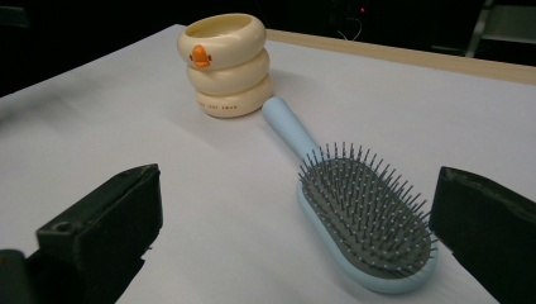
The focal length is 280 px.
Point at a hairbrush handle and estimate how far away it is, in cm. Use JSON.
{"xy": [283, 122], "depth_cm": 28.8}
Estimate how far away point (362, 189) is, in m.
0.21
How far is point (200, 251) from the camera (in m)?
0.21
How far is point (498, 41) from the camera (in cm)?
129.0
